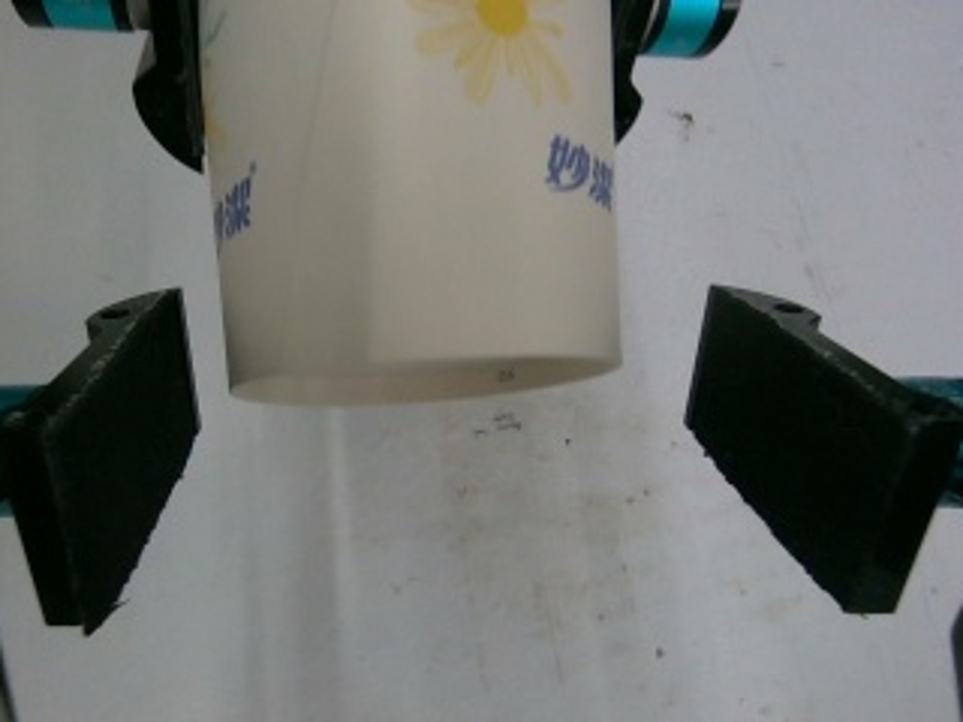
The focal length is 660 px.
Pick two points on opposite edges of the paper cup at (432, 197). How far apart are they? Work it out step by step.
Real size ≈ 5.1 cm
Opposite edges: (215, 204), (613, 193)
Apparent size = √((613 − 215)² + (204 − 193)²) = 398 px
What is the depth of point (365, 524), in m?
0.191
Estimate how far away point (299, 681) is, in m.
0.177
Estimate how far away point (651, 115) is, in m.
0.251
